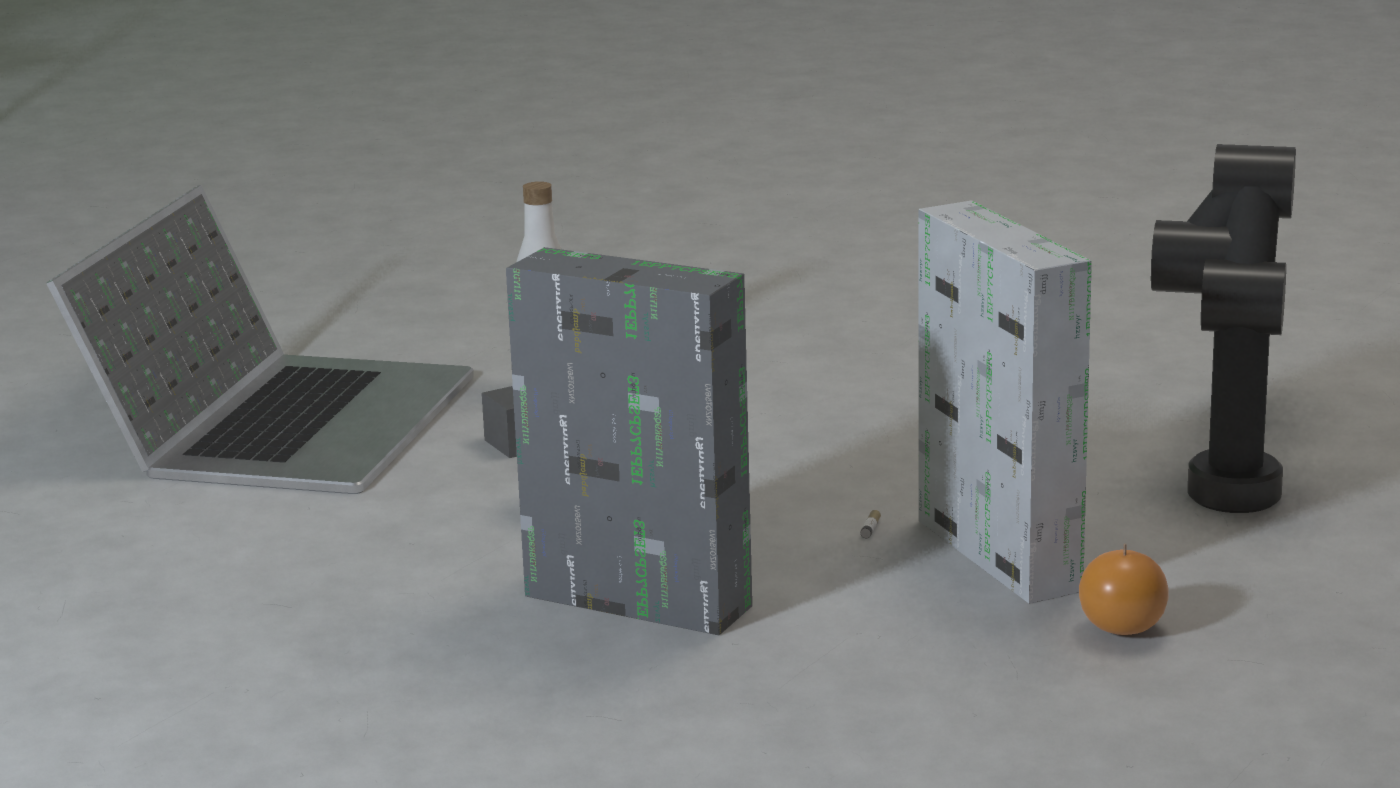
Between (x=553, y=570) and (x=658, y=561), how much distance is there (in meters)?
0.109

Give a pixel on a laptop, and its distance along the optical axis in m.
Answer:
(231, 368), 2.764 m

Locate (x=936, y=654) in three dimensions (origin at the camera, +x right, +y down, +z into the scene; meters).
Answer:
(0.198, 0.218, 2.156)

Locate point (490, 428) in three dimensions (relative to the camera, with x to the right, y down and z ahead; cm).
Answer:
(-21.3, 3.5, 262.0)

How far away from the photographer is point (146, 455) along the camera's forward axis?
257.0 centimetres

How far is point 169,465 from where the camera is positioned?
2.571m

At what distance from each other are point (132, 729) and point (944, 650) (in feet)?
2.196

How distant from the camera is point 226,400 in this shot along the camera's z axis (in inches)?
107.71

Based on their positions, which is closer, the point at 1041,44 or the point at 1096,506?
the point at 1096,506

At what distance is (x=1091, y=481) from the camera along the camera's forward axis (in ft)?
8.183

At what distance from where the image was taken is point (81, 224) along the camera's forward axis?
3414 millimetres

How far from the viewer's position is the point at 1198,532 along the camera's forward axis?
7.787ft

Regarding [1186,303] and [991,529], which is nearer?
[991,529]

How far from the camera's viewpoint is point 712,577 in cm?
218.3

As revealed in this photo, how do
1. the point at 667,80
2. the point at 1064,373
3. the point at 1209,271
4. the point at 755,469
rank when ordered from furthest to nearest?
the point at 667,80, the point at 755,469, the point at 1209,271, the point at 1064,373

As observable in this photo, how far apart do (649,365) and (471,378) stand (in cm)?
69.7

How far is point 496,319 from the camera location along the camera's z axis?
3000 mm

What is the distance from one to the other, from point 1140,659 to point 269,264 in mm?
1465
